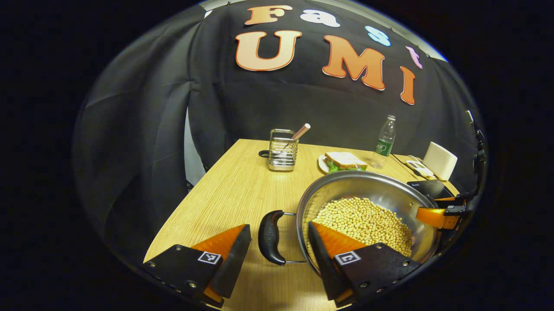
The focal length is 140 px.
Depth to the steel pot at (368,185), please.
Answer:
~252 mm.
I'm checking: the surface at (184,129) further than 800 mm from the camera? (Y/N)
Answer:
N.
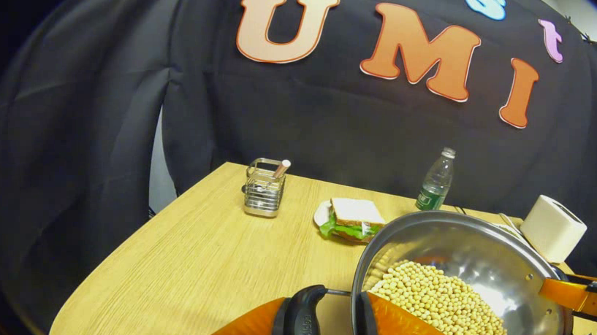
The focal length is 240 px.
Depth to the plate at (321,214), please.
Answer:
~511 mm.
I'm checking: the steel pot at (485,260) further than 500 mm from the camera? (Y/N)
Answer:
N.
